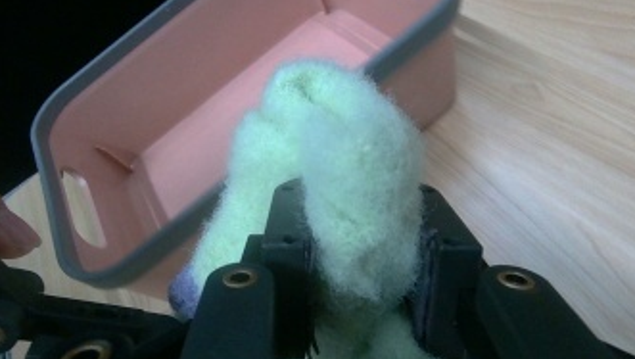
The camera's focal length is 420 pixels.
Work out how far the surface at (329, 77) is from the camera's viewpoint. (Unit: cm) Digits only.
8.3

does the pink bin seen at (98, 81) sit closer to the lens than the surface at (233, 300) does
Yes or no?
no

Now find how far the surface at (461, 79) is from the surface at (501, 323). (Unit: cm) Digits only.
25.7

